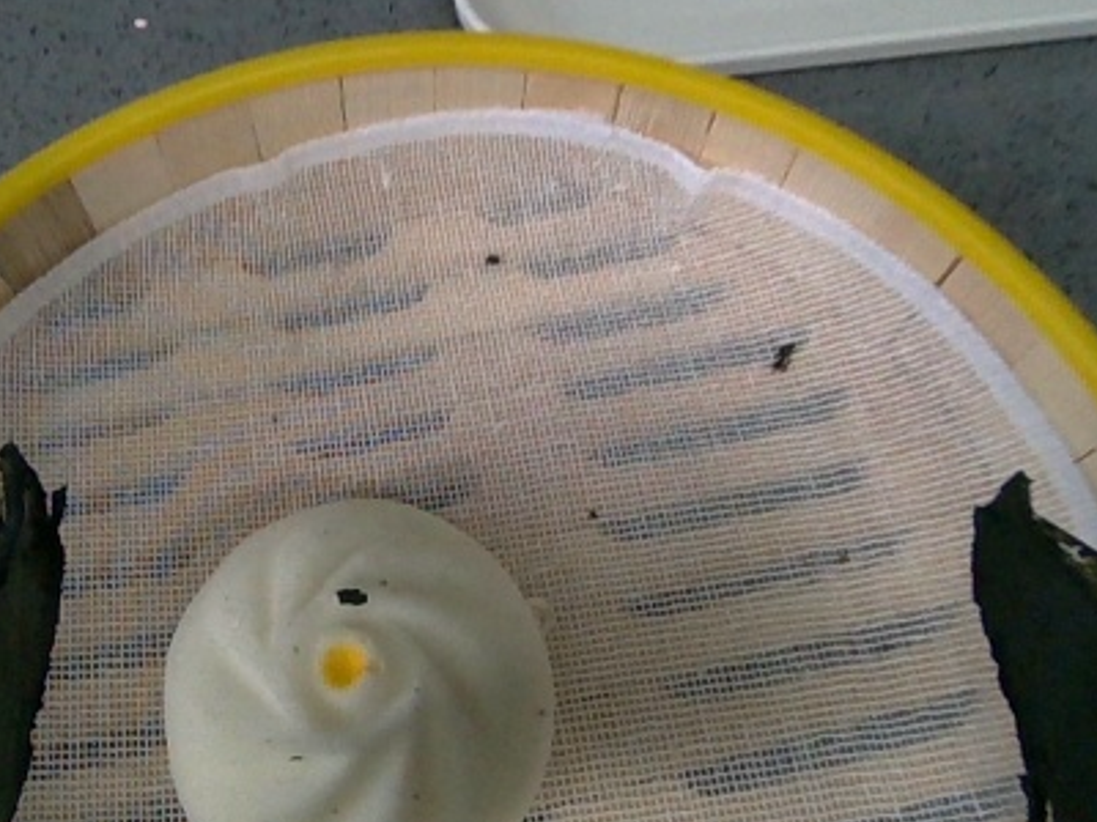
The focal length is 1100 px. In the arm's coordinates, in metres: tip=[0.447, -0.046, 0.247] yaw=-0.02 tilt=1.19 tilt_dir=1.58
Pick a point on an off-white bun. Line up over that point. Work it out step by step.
Off-white bun: pixel (360, 743)
Going straight down, the gripper lands at: (491, 733)
Offset right in the picture ≈ -0.017 m
Offset up in the picture ≈ -0.003 m
Picture right, in the arm's axes = (cos(yaw), sin(yaw)) = (cos(-0.02), sin(-0.02)) = (1.000, -0.020)
Picture up, in the arm's axes = (-sin(yaw), cos(yaw)) = (0.020, 1.000)
Move = offset right × picture right + offset up × picture up = -0.017 × (1.000, -0.020) + (-0.003) × (0.020, 1.000) = (-0.017, -0.003) m
Goal = tip + move = (0.447, -0.046) + (-0.017, -0.003) = (0.430, -0.049) m
Length of the move = √((-0.017)² + (-0.003)²) = 0.017 m
Lined up to begin with (within 0.02 m)? 0.017 < 0.02, so yes
